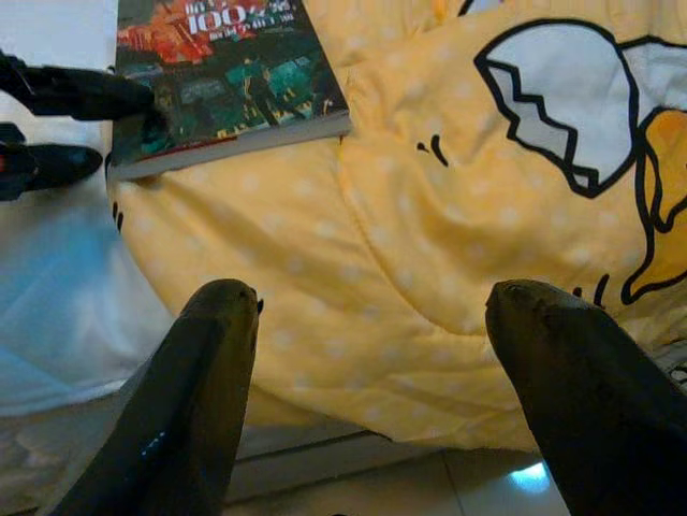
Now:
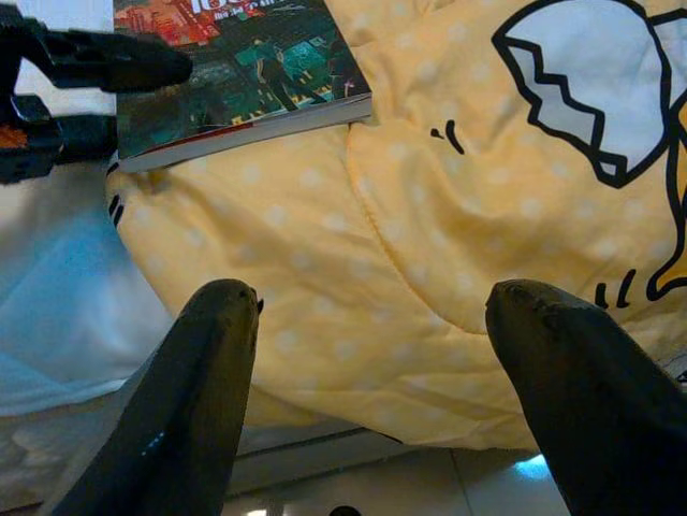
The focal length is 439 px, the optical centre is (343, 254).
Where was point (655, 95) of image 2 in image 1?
[624, 113]
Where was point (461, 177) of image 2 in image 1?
[444, 188]
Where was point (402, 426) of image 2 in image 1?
[390, 423]
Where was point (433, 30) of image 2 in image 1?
[419, 52]
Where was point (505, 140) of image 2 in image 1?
[485, 153]
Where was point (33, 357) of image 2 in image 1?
[39, 357]
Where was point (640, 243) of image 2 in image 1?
[612, 250]
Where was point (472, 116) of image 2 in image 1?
[456, 132]
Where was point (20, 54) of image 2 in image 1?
moved
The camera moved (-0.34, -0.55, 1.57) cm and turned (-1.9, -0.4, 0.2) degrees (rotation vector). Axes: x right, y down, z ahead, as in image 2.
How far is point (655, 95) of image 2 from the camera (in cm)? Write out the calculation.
In image 1: (624, 113)
Lens distortion: small
Without the rotation = (624, 113) rotated by (1.9, 0.4, -0.2) degrees = (631, 95)
Disparity in x = 631 - 655 = -24 px
Pixels from centre = 631 - 343 = 288 px
Depth = (focal length · move right - pixels from centre · move ahead) / disparity = (439 · (-0.34) - 288 · 1.57) / (-24) = (-149.26 - 452.16) / (-24) = -601.42 / (-24) = 25.1 cm
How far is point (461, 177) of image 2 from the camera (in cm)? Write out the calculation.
In image 1: (444, 188)
Lens distortion: small
Without the rotation = (444, 188) rotated by (1.9, 0.4, -0.2) degrees = (448, 173)
Disparity in x = 448 - 461 = -13 px
Pixels from centre = 448 - 343 = 105 px
Depth = (focal length · move right - pixels from centre · move ahead) / disparity = (439 · (-0.34) - 105 · 1.57) / (-13) = (-149.26 - 164.85) / (-13) = -314.11 / (-13) = 24.2 cm
